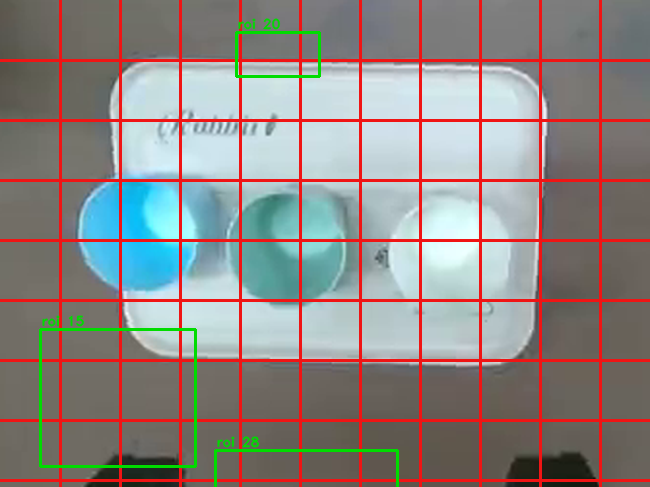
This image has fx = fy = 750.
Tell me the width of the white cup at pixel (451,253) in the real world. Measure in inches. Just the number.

3.5

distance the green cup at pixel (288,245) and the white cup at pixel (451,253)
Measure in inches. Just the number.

4.7

